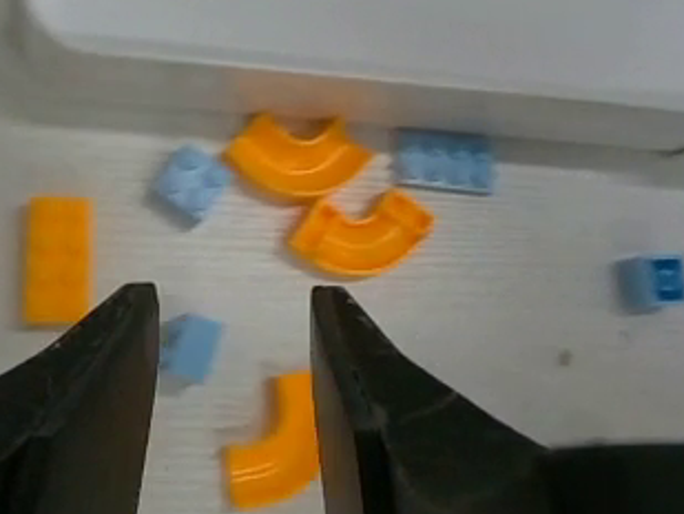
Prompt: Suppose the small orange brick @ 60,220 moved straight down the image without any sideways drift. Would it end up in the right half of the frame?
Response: No.

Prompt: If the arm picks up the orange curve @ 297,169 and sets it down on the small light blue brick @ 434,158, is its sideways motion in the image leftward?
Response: No.

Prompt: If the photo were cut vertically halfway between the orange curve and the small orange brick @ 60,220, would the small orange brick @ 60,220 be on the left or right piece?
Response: Left.

